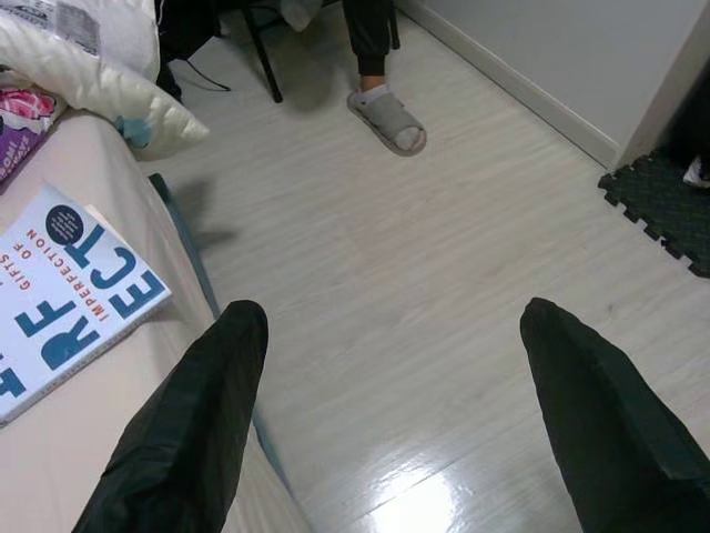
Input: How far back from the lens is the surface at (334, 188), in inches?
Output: 40.7 inches.
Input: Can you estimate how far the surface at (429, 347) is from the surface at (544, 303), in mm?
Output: 729 millimetres.
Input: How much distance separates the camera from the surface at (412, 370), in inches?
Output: 31.1 inches.
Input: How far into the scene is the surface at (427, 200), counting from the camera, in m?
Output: 0.996 metres.
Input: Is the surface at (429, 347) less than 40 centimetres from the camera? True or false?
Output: False.
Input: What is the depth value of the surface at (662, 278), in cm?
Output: 85.6 centimetres.
